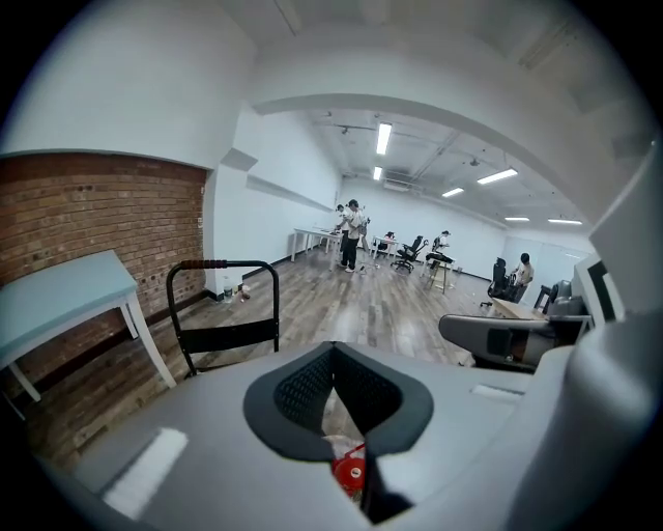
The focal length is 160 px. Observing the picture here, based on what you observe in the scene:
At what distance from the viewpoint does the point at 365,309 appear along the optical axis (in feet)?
6.584

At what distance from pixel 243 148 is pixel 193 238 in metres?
1.012

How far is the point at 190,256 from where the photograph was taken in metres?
1.267

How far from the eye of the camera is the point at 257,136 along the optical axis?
126.4 centimetres

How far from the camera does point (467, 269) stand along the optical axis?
5.349m

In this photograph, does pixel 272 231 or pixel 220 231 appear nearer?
pixel 220 231

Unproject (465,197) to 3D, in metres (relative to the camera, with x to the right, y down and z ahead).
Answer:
(5.477, -2.724, 4.802)

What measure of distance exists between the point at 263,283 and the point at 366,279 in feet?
6.447

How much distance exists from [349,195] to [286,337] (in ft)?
20.352

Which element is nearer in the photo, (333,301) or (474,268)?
(333,301)

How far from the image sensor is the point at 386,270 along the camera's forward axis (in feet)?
13.415

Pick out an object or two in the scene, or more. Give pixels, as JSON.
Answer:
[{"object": "red cap", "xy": [350, 474]}]

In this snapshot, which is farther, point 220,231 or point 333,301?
point 333,301

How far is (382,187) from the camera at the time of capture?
578.4 cm

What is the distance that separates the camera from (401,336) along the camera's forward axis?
1538 millimetres

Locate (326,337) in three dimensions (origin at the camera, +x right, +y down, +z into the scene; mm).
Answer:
(-27, 690, 1400)

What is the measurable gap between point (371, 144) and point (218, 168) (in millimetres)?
3938

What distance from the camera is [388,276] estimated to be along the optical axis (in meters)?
3.627
